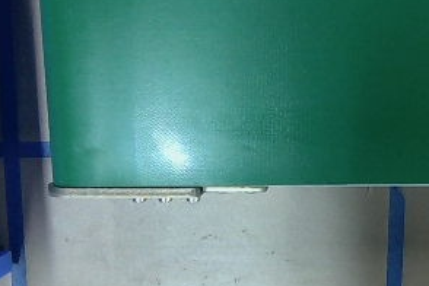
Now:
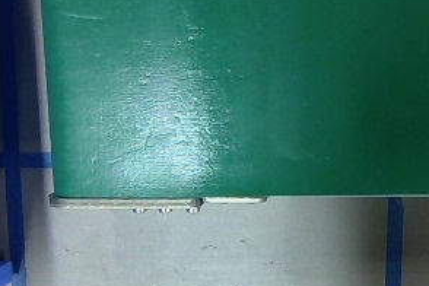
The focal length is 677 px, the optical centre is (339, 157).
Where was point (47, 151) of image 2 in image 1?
[46, 140]
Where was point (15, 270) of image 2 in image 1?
[14, 260]
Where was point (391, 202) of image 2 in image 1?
[393, 192]
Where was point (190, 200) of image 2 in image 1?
[190, 189]
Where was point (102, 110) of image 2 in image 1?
[102, 98]
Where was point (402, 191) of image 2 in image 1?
[404, 181]
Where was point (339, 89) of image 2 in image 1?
[340, 78]
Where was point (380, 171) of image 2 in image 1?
[381, 160]
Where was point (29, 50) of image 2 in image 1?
[28, 38]
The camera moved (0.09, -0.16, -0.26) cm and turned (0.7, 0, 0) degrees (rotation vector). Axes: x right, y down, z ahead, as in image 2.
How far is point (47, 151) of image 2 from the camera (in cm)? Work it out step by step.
In image 1: (46, 140)
Lens distortion: small
Without the rotation = (46, 140) rotated by (-0.7, 0, 0) degrees = (46, 148)
Parallax in y = 148 − 151 = -3 px, too small to triangulate
Depth ≈ 42.0 cm
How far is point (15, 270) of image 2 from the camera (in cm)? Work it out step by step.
In image 1: (14, 260)
Lens distortion: small
Without the rotation = (14, 260) rotated by (-0.7, 0, 0) degrees = (13, 268)
Parallax in x = 13 − 15 = -2 px, too small to triangulate
Depth ≈ 43.1 cm
